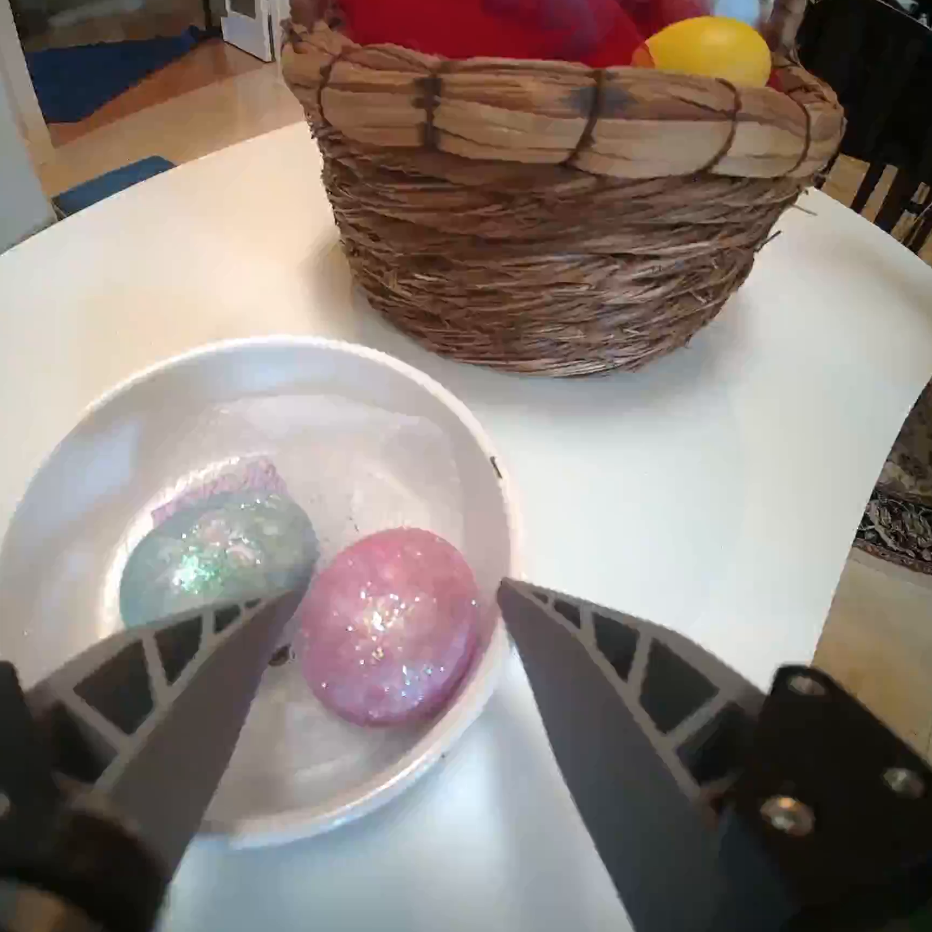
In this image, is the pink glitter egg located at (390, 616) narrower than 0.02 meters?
Nope.
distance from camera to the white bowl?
0.176 meters or so.
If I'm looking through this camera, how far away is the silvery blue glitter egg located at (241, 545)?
Roughly 0.124 meters.
